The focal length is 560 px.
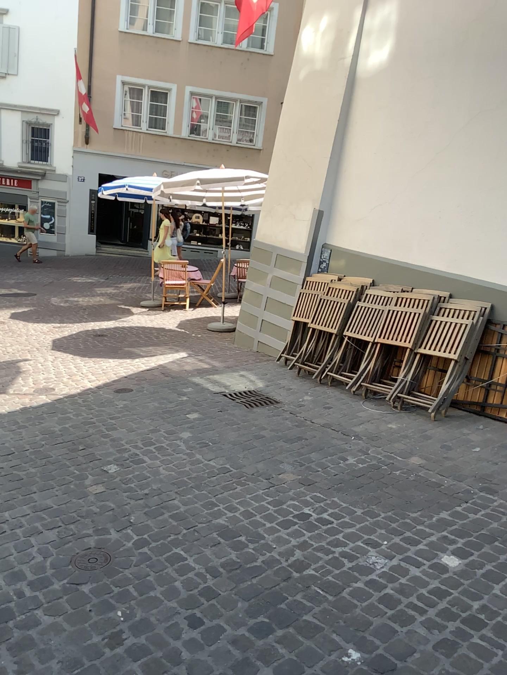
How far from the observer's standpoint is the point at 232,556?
102 inches

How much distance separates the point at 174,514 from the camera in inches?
117

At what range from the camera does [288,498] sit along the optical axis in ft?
10.4

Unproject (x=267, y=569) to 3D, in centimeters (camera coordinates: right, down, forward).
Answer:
(5, 104, 250)

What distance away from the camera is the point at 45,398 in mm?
4852

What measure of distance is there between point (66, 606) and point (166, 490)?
103 centimetres

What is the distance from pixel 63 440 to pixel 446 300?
11.0 ft

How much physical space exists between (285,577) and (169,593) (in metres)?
0.50

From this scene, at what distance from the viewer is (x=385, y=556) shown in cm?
260

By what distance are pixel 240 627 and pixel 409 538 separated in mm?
1033

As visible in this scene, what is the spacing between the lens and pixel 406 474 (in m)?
3.53

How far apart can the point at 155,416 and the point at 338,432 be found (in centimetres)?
144

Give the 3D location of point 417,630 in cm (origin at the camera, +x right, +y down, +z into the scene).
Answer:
(61, 111, 212)

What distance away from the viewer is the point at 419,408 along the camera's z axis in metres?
4.83

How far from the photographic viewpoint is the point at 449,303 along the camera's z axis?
4926mm

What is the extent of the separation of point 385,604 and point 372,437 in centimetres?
196

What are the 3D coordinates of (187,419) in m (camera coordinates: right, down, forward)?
(-0.53, 0.66, 4.44)

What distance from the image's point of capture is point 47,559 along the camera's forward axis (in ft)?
8.44
